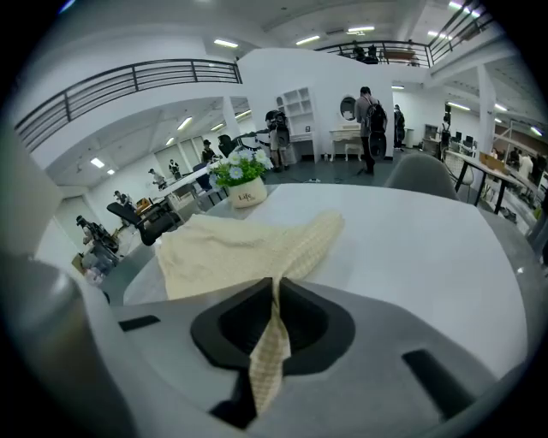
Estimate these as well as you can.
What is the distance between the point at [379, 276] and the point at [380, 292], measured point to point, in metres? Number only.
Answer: 0.027
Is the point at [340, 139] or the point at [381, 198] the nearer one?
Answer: point at [381, 198]
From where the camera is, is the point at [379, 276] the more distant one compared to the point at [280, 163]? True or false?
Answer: false
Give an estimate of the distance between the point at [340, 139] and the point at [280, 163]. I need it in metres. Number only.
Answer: 1.575
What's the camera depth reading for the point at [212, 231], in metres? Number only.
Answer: 0.311
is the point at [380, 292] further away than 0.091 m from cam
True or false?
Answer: true
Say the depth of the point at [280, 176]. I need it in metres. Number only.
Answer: 2.833
